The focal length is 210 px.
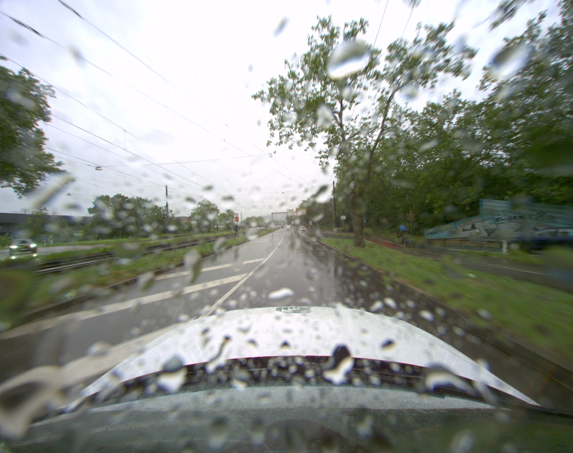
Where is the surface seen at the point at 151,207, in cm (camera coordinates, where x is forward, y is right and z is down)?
(6193, -4022, -508)

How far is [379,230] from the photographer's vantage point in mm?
32776

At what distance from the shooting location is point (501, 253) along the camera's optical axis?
424 inches

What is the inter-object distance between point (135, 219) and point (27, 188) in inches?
1410

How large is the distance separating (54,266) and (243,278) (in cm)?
925

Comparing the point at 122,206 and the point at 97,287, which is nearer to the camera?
the point at 97,287

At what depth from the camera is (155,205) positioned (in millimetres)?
65795

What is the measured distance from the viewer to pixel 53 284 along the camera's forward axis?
15.7ft

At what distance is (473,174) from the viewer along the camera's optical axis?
23329mm

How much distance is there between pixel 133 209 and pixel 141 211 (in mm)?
2392

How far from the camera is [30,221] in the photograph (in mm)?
48052

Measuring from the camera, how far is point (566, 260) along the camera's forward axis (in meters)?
8.38

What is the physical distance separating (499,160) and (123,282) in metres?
27.8

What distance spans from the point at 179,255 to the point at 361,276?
352 inches

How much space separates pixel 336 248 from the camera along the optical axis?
12.9 m

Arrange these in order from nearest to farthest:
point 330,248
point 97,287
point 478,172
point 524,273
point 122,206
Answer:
point 97,287 → point 524,273 → point 330,248 → point 478,172 → point 122,206

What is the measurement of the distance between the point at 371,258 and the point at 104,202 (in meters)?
66.3

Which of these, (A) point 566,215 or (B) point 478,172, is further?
(B) point 478,172

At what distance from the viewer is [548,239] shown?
463 inches

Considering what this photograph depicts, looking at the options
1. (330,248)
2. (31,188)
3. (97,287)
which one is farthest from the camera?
(31,188)

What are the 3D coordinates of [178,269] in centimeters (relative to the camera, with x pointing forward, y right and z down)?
(806, -422, 162)

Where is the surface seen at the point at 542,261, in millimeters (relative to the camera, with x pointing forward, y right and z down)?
(8653, 10185, 1454)

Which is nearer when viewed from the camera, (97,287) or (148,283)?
(97,287)
